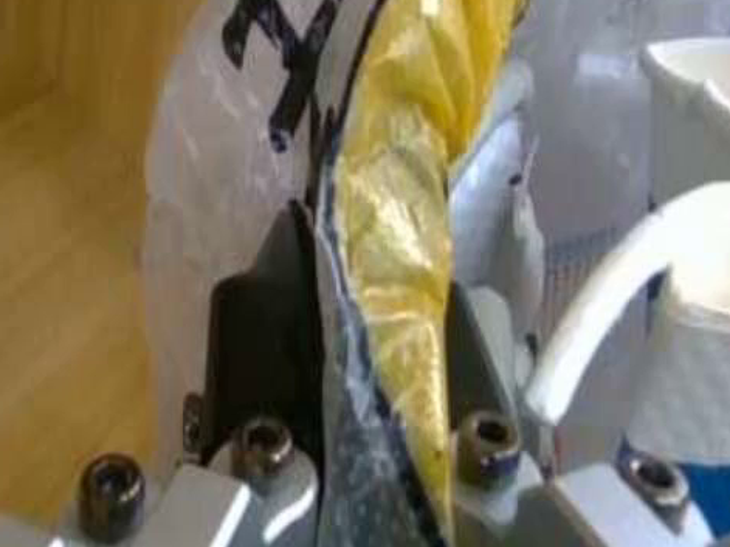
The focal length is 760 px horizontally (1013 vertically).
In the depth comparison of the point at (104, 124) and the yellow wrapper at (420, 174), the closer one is the yellow wrapper at (420, 174).
